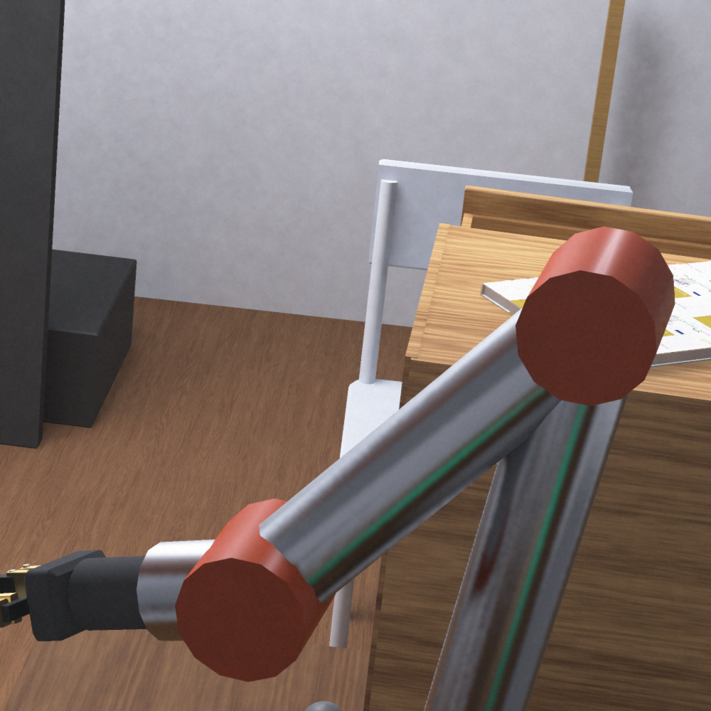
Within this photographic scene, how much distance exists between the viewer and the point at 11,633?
144.89 inches

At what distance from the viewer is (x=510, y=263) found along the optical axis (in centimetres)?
168.6

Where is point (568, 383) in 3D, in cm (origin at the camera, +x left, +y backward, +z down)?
(-12.0, -121.3, 1.6)

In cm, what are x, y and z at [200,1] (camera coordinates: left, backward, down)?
(35.9, -497.5, -81.9)

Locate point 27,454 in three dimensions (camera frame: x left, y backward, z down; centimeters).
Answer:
(66.3, -435.1, 20.0)

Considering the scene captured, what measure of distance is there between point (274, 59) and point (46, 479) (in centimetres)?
127.9

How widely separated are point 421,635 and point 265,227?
3.664 meters

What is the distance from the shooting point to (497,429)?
1.231 metres

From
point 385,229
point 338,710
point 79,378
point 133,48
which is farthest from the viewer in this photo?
point 133,48

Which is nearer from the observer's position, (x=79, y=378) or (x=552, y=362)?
(x=552, y=362)

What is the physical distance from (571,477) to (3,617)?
0.366 m

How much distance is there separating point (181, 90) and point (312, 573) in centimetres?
389.0

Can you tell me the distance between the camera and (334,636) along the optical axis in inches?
134.72

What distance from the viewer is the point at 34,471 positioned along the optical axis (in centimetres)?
428.1

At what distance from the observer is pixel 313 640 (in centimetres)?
376.3

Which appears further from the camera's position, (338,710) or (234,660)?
(338,710)

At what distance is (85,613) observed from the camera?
52.52 inches

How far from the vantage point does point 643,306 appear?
1.186 meters

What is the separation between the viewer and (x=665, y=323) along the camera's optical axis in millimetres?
1228

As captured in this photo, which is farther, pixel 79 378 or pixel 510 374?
pixel 79 378

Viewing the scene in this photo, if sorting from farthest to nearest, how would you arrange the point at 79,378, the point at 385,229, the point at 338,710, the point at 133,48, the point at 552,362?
1. the point at 133,48
2. the point at 79,378
3. the point at 385,229
4. the point at 338,710
5. the point at 552,362

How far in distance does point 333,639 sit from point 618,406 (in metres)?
2.230

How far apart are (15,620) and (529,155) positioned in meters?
3.833
